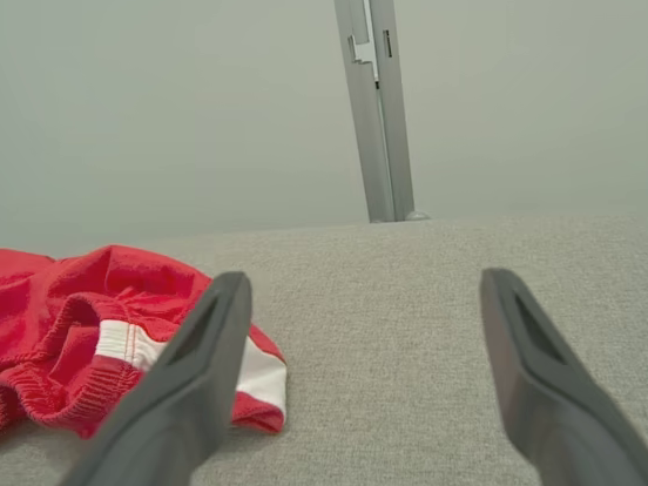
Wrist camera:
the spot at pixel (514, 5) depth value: 70.9 centimeters
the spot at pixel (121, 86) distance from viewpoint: 87.2 centimeters
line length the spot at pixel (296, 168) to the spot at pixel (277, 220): 9.3 centimeters
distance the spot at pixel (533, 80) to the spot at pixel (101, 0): 60.4 centimeters
